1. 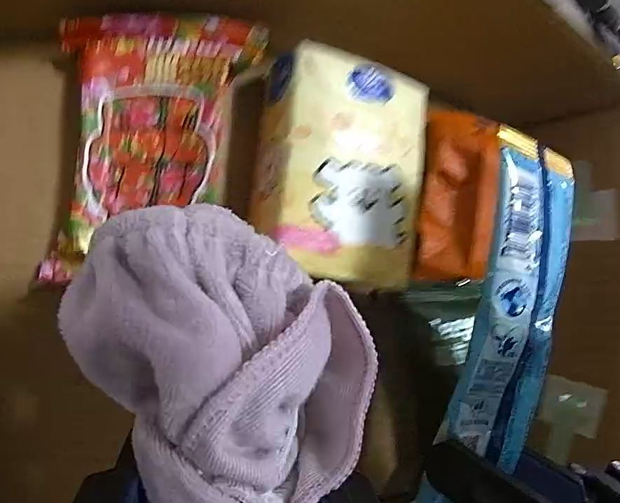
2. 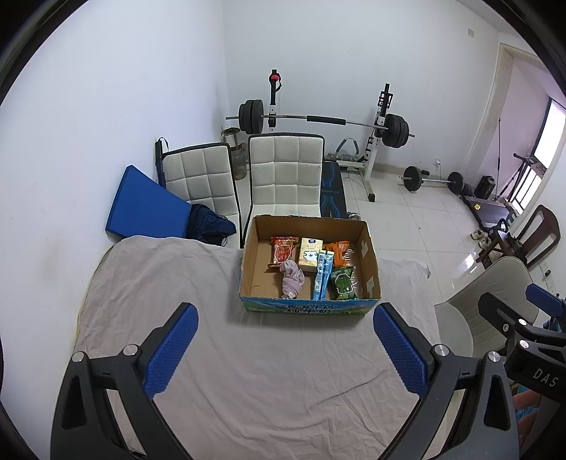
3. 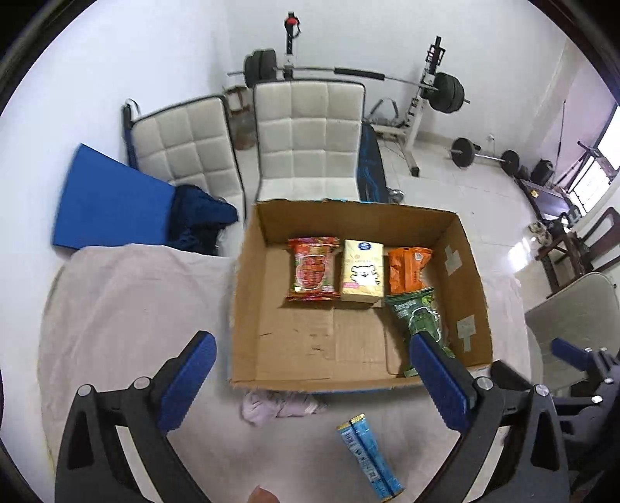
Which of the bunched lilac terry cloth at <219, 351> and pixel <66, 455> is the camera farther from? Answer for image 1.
pixel <66, 455>
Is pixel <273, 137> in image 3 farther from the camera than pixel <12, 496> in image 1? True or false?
true
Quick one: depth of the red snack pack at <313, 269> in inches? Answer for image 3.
14.7
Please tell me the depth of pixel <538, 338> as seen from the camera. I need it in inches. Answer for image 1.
5.1
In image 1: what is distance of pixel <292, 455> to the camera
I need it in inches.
3.1
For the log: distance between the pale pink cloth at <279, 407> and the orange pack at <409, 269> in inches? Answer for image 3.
11.7
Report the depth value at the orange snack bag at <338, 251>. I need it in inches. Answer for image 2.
24.6
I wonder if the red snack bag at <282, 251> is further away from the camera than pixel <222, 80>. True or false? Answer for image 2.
false
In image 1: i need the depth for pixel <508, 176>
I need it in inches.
5.1
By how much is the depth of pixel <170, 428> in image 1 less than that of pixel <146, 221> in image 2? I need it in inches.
28.4
